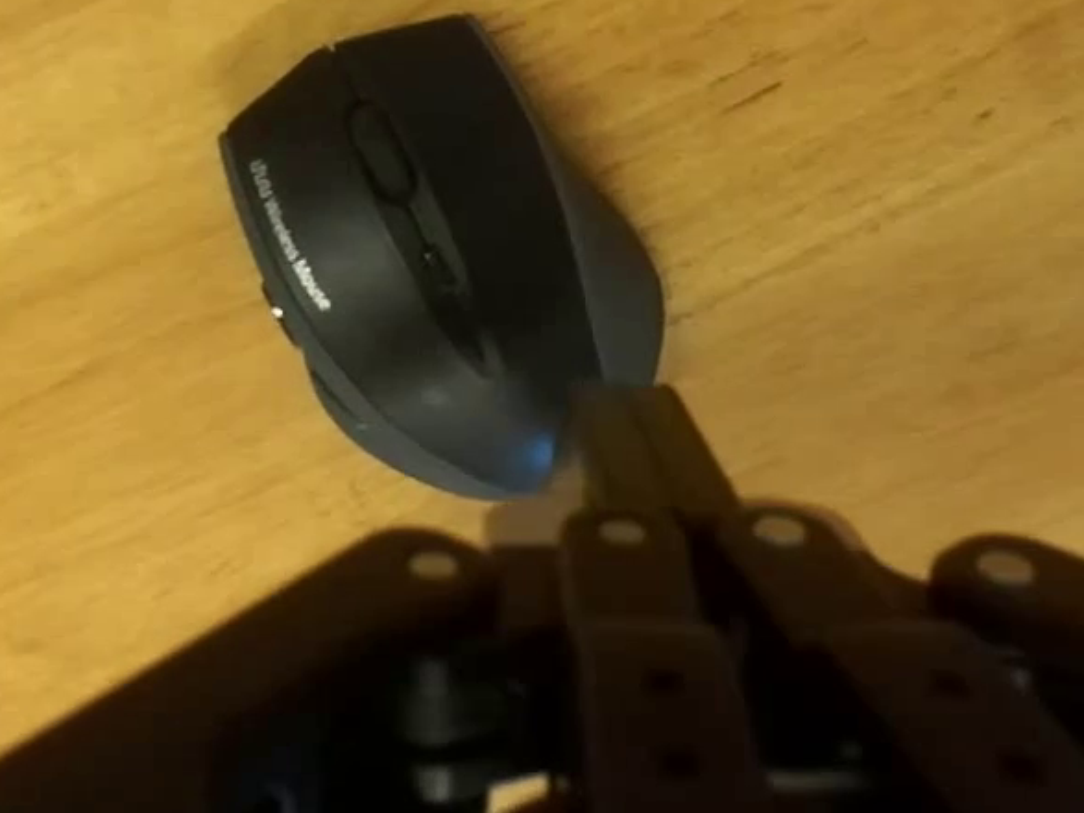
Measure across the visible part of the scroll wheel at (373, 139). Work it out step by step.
Actual span: about 1.9 cm
Edge pixels: (357, 105), (403, 200)
Span in the image = sqrt((403 - 357)^2 + (200 - 105)^2) = 106 px
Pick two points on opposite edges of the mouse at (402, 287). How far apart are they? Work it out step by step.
Actual span: about 6.2 cm
Edge pixels: (302, 363), (571, 161)
Span in the image = sqrt((571 - 302)^2 + (363 - 161)^2) = 336 px
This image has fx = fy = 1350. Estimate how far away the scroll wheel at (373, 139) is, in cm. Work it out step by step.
Distance from the camera = focal length * actual span / span in the image = 1350 * 1.9 / 106 = 24.2 cm
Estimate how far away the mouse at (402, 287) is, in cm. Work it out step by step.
Distance from the camera = focal length * actual span / span in the image = 1350 * 6.2 / 336 = 24.9 cm
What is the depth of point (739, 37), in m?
0.265
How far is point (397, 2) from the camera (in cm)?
25.8
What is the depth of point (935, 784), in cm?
8.7
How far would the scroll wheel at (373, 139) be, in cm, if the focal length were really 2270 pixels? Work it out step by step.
Distance from the camera = focal length * actual span / span in the image = 2270 * 1.9 / 106 = 40.7 cm
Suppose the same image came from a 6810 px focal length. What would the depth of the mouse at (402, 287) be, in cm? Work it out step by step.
Distance from the camera = focal length * actual span / span in the image = 6810 * 6.2 / 336 = 125.7 cm
